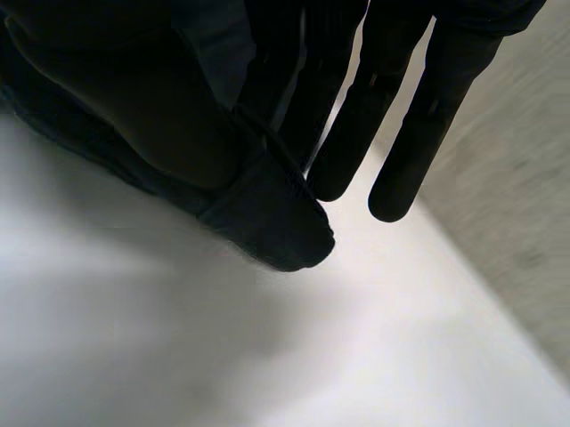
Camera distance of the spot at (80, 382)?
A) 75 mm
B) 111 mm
B
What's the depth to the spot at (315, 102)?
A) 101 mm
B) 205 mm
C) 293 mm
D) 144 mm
D
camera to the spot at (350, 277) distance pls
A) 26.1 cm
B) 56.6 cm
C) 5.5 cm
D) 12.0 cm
A
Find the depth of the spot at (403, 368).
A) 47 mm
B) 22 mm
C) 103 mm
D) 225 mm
D
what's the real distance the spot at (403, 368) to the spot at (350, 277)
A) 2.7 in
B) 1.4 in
A
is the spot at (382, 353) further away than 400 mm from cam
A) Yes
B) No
B
